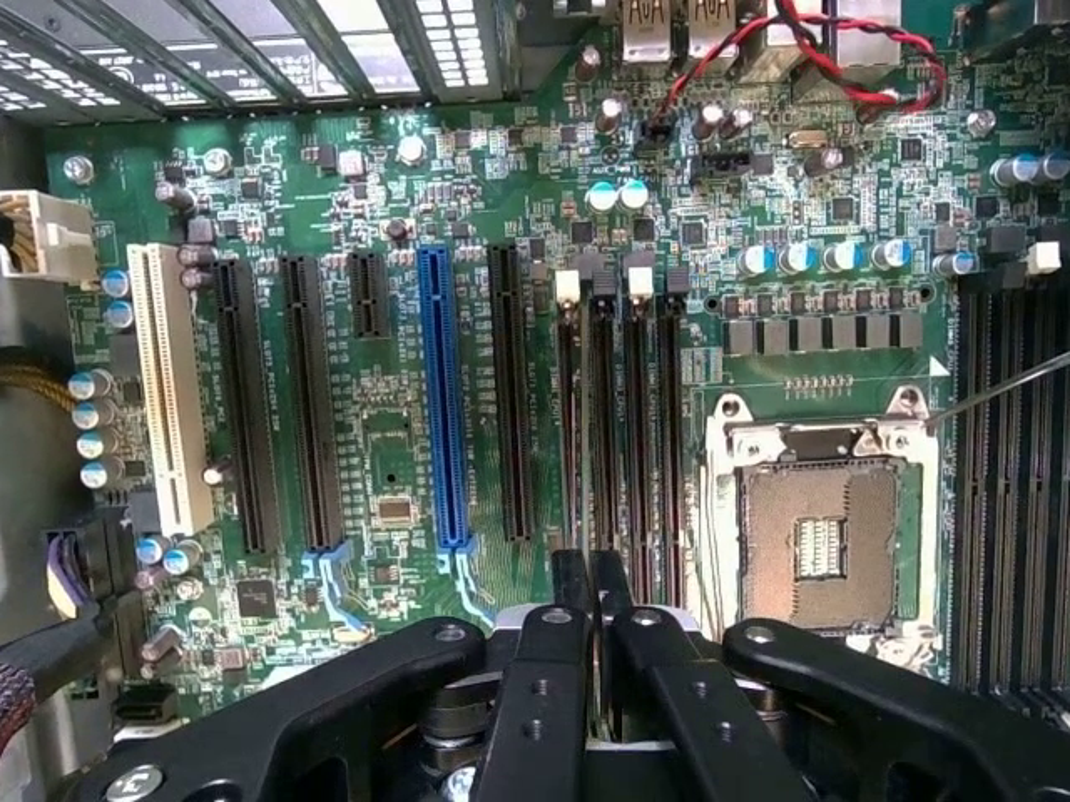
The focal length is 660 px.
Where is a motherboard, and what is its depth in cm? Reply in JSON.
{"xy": [403, 355], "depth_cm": 20.4}
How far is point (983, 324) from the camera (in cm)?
19.8
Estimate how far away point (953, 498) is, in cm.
20.9
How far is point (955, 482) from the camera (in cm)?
20.9
